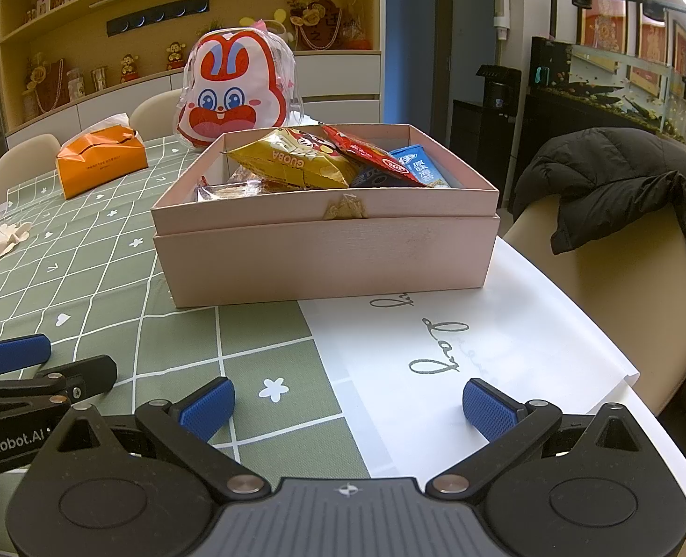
pixel 149,270 depth estimate:
0.237 m
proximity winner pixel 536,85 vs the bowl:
No bowl in this image
pixel 437,200 or the orange tissue pack nearer camera:
Pixel 437,200
pixel of the pink cardboard box:
326,260
3D dist pixel 366,57 to pixel 89,375:
1.449 m
